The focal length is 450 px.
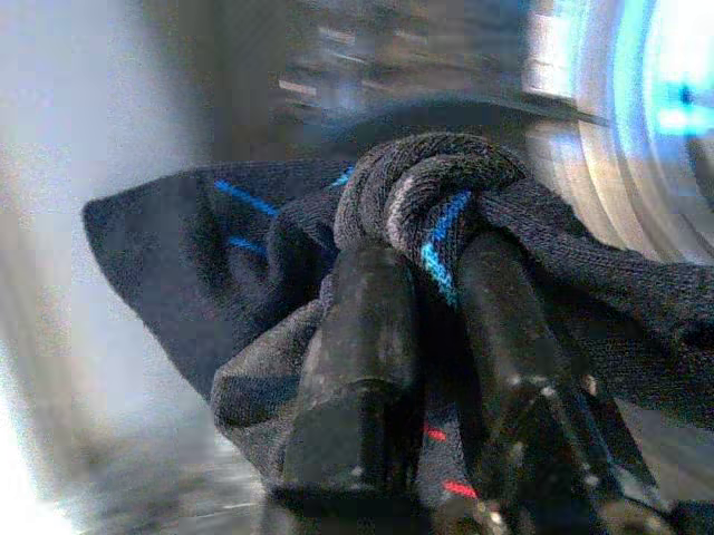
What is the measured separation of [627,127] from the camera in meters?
0.42

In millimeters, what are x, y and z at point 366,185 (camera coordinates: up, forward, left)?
(15, 89, -2)

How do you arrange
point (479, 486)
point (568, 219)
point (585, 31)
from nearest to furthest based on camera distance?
point (479, 486) < point (568, 219) < point (585, 31)

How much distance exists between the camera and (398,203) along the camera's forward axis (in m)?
0.08

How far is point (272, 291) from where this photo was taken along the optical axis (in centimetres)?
11.1

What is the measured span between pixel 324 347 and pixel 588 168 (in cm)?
45.1

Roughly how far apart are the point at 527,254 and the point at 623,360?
28mm

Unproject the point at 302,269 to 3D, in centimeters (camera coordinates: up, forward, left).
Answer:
(-0.2, 11.3, 1.3)

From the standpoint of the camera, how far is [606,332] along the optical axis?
8.3 centimetres

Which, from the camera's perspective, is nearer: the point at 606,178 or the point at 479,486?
the point at 479,486

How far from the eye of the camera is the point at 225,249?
11.9 cm

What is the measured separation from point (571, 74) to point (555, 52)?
0.03m

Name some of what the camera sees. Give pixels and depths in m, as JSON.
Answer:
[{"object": "dark blue-striped knitted sock", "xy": [223, 255], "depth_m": 0.118}]

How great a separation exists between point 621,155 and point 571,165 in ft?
0.16

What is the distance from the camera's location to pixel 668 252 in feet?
1.42

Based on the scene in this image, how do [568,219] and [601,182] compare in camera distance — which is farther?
[601,182]

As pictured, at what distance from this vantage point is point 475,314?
66mm

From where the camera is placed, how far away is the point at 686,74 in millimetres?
404
